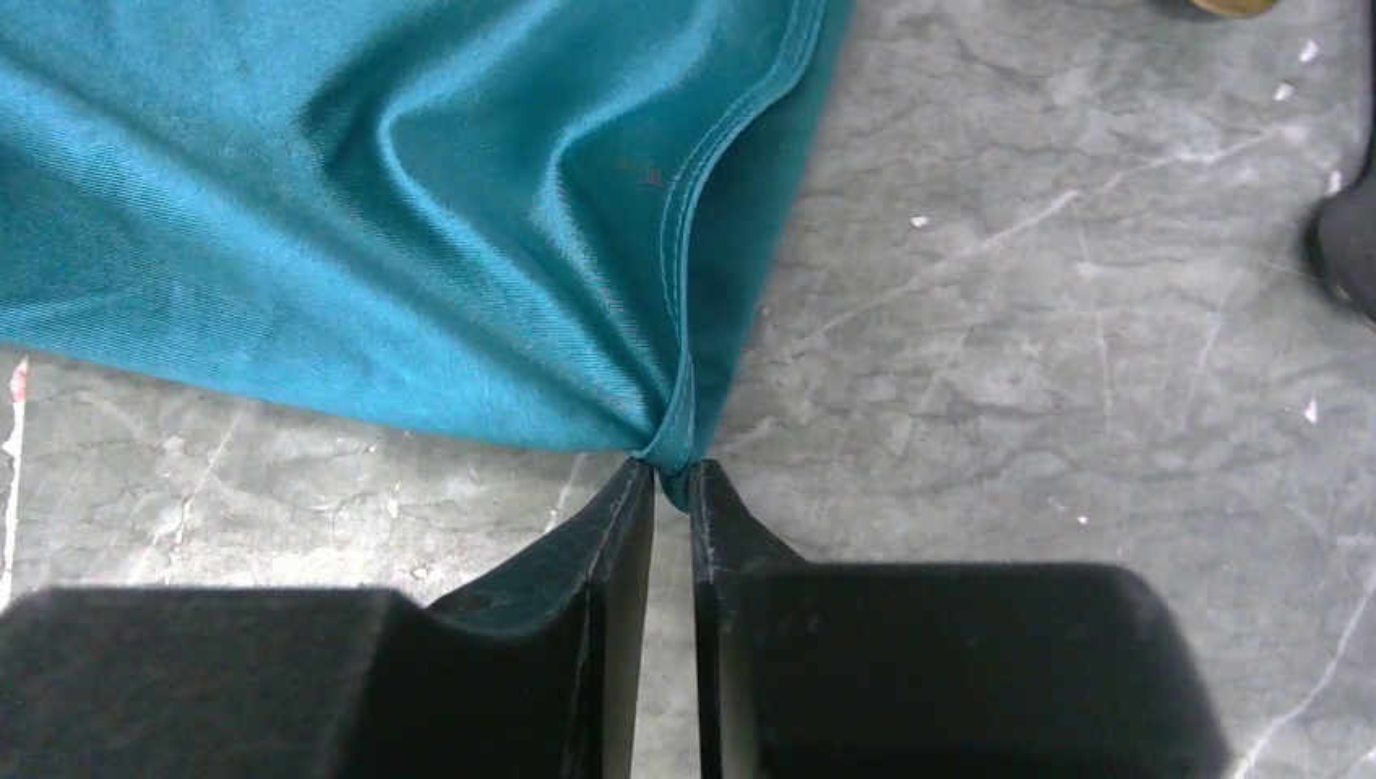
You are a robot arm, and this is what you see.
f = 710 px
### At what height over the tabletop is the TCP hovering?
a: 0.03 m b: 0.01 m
a

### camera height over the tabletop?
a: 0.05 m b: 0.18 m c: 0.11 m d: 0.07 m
b

